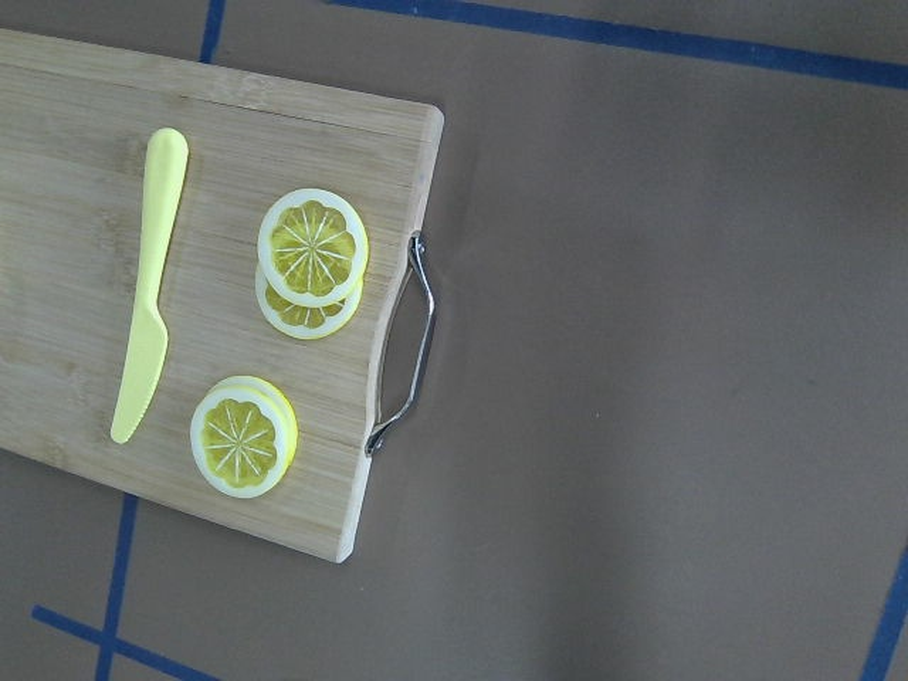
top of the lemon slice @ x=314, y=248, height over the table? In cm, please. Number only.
2.4
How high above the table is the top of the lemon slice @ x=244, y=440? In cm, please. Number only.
2.4
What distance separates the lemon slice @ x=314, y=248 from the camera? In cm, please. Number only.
32.7
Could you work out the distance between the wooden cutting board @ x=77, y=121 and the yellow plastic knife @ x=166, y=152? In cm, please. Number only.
6.7
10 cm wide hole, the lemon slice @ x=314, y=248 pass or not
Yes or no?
Yes
